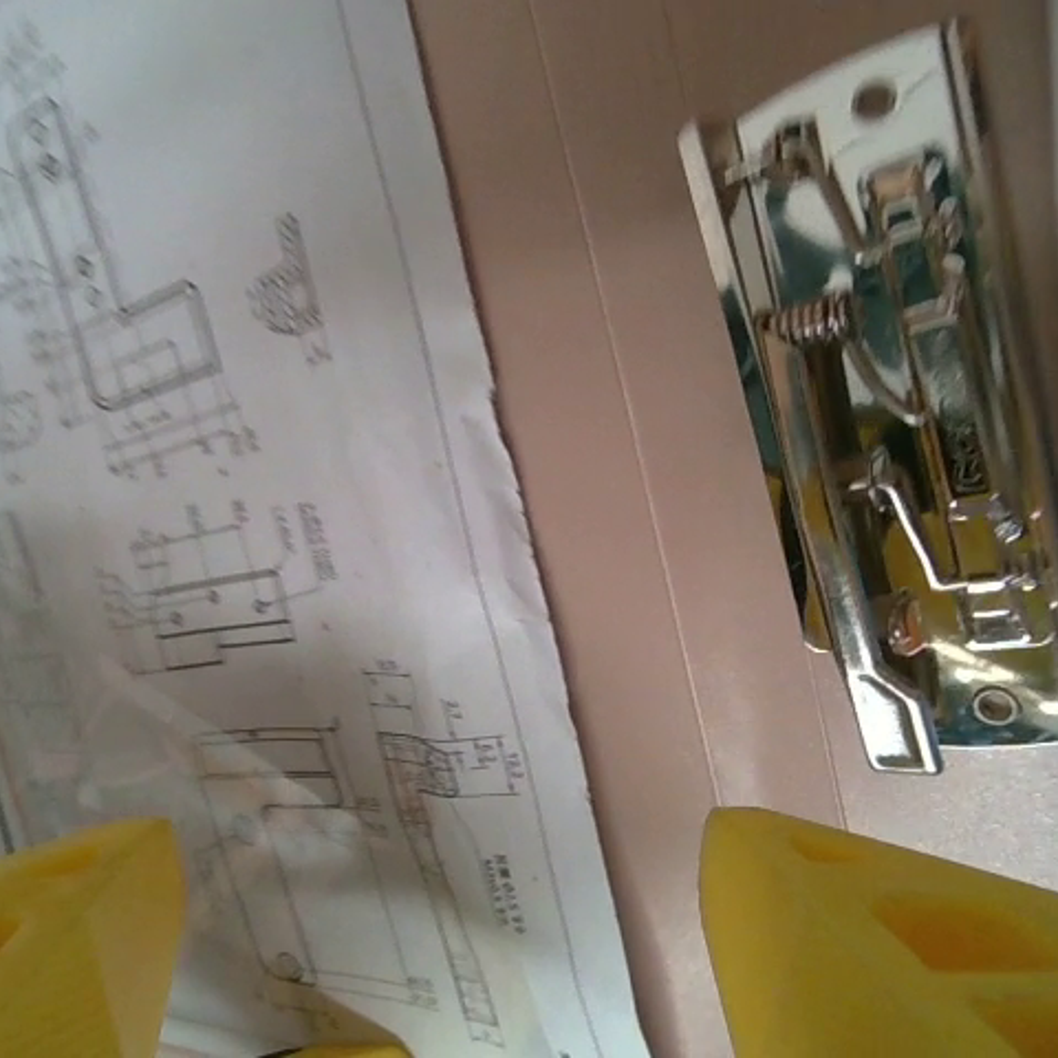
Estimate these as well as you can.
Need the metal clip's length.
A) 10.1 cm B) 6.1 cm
A
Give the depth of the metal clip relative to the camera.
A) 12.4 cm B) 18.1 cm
A
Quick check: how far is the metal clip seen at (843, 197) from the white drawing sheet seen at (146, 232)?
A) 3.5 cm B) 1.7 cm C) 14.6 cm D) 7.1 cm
C
